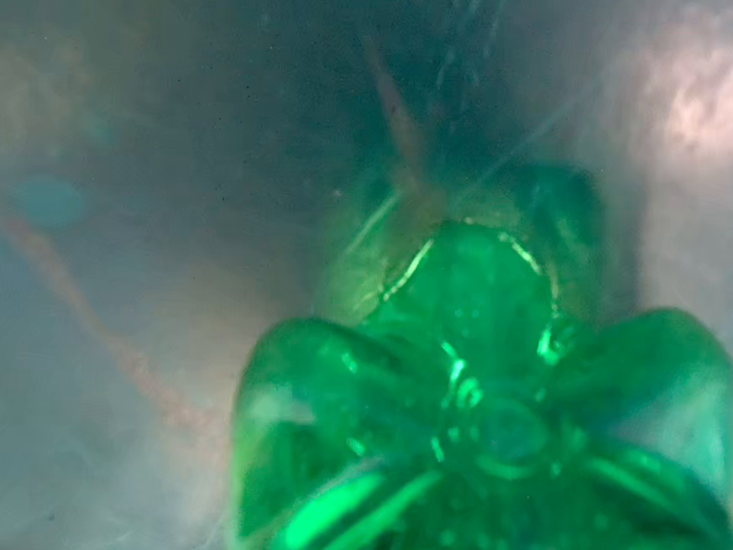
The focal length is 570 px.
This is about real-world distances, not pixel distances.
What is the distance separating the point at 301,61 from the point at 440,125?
18mm

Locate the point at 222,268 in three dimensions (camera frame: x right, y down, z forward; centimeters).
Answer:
(-1.9, -0.2, 8.5)

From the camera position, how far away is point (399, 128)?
0.069 metres

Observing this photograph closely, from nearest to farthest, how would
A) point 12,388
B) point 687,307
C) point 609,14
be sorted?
point 609,14, point 687,307, point 12,388

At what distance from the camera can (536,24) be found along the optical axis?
0.193 feet

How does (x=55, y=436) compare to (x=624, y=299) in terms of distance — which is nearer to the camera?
(x=624, y=299)

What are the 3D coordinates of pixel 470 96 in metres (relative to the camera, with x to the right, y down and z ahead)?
(0.013, -0.020, 0.065)

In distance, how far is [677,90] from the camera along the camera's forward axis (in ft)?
0.201

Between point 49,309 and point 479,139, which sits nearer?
point 479,139

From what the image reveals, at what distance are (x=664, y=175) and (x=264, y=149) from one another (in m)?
0.052

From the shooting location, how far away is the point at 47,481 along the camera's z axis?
0.119 m

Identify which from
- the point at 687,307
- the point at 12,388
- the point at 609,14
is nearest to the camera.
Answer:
the point at 609,14

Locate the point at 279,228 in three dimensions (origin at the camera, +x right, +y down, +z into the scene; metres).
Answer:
(-0.011, -0.006, 0.080)

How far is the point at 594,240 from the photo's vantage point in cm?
7.5

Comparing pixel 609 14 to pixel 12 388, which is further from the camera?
pixel 12 388

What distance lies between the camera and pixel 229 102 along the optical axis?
69 mm

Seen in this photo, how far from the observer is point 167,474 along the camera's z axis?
0.377 feet

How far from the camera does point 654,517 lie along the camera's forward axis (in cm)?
6.4

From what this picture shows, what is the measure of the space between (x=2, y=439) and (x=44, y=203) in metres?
0.050

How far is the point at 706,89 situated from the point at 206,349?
0.079 metres

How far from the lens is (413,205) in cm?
7.5
